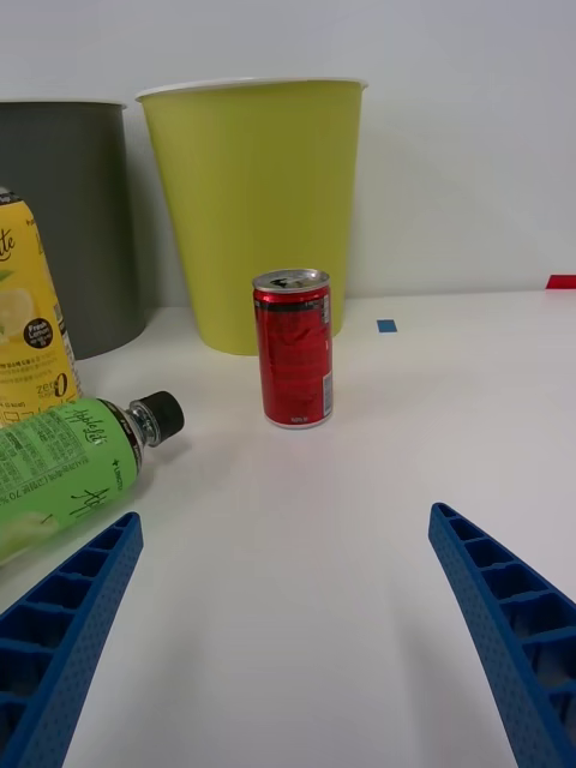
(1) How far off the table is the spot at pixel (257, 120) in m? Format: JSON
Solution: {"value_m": 0.202}
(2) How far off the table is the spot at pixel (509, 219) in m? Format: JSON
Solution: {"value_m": 0.089}
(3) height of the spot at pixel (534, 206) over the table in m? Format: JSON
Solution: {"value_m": 0.103}
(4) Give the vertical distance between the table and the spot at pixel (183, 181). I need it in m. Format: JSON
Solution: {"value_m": 0.161}
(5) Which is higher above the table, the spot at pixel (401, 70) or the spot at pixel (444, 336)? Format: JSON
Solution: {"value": "spot at pixel (401, 70)"}
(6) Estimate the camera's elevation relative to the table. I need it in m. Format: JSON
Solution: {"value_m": 0.189}
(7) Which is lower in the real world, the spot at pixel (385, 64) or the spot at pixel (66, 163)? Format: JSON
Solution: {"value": "spot at pixel (66, 163)"}
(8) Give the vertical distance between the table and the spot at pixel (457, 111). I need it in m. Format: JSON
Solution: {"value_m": 0.205}
